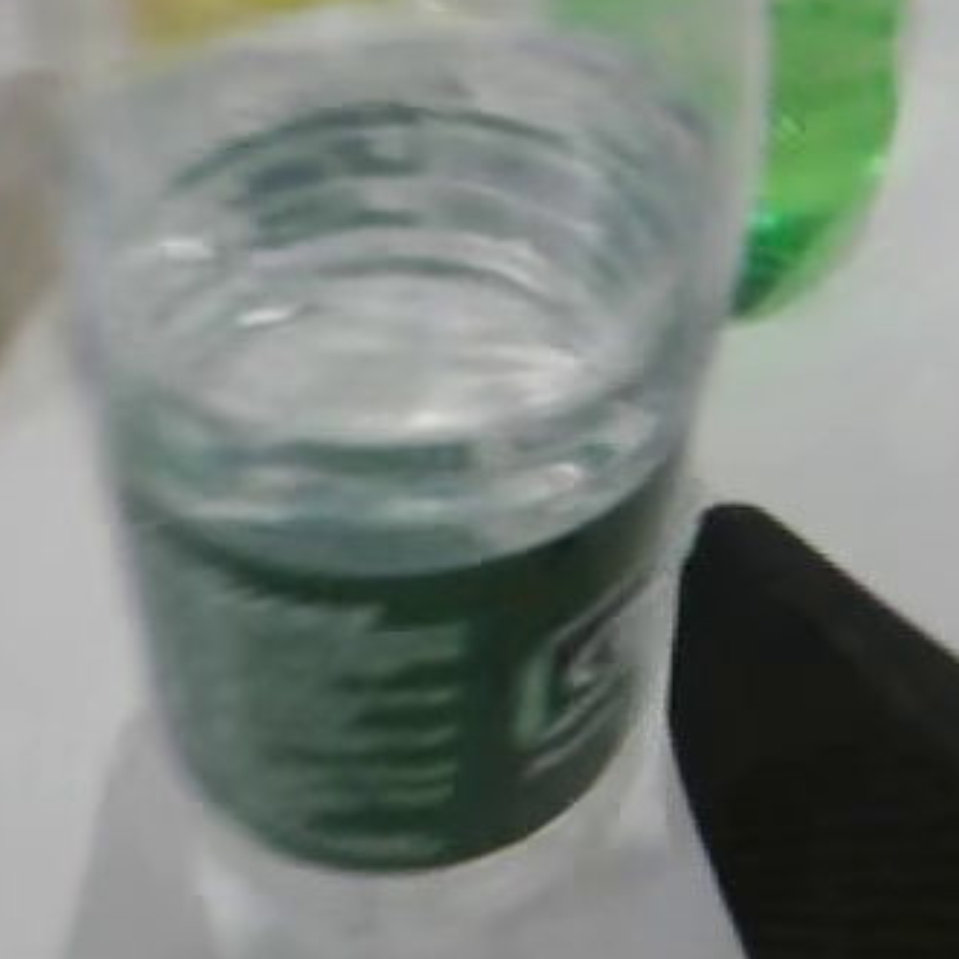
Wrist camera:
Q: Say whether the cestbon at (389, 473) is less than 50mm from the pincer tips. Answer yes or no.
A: Yes
